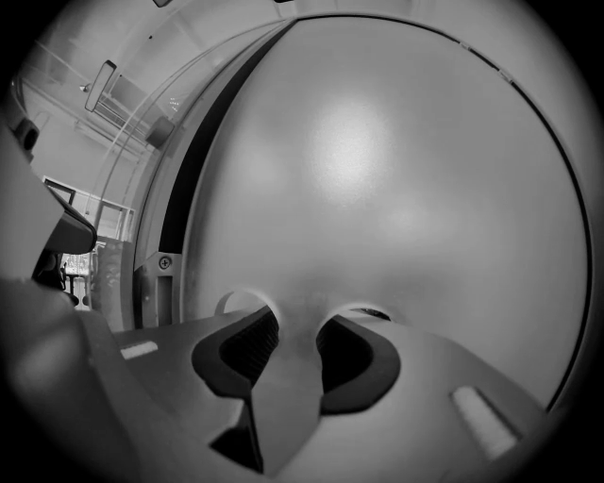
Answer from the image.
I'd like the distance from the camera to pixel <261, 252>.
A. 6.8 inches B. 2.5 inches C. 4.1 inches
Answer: C.
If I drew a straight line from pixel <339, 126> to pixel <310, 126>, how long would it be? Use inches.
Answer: 1.0 inches
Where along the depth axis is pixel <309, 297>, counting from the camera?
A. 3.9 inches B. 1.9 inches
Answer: A.
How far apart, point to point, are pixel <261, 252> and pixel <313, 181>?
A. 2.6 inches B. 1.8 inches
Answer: A.
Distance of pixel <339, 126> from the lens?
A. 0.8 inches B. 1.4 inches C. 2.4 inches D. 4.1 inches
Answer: D.
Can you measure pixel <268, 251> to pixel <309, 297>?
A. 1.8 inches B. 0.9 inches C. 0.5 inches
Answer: A.
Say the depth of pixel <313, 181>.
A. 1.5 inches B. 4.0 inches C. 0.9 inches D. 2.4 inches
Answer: B.
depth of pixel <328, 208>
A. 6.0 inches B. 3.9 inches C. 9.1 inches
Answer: B.
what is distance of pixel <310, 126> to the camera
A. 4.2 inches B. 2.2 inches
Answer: A.
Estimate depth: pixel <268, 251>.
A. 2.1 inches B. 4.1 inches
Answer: B.
